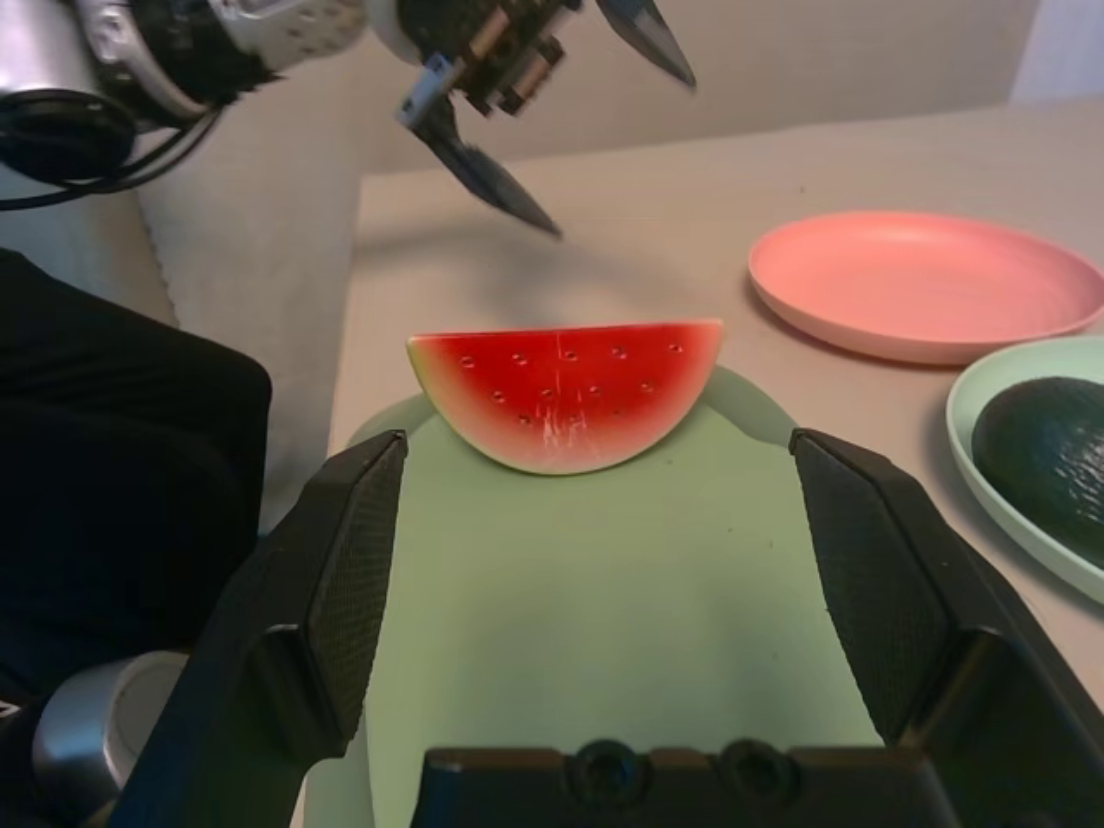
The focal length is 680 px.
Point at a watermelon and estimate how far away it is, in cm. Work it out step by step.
Pixel: (568, 390)
Edge pixels: (434, 407), (700, 394)
Apparent size = sqrt((700 - 434)**2 + (407 - 394)**2) = 266 px
Actual size ~ 11.8 cm
Depth = focal length * actual size / apparent size = 680 * 11.8 / 266 = 30.2 cm
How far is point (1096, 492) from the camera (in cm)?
22.5
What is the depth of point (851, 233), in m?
0.488
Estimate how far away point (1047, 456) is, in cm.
23.7
